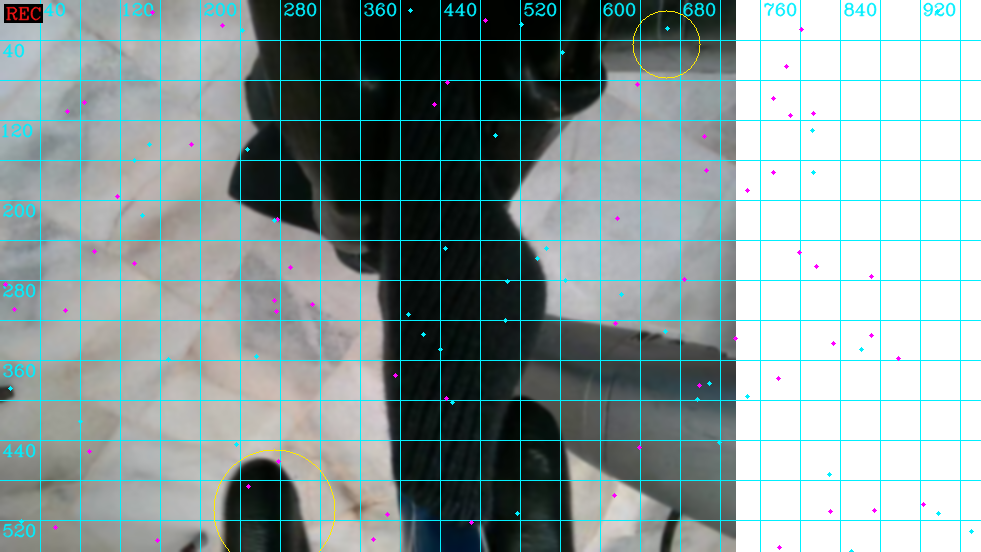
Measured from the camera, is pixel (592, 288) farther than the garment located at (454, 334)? yes
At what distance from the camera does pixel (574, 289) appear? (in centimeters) 84.1 centimeters
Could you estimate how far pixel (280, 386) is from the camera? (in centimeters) 83.0 centimeters
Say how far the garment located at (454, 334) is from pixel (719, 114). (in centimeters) 97.8 centimeters
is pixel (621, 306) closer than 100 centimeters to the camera yes
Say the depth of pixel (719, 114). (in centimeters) 77.9 centimeters
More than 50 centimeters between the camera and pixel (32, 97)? yes
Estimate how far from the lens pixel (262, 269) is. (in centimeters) 76.3 centimeters
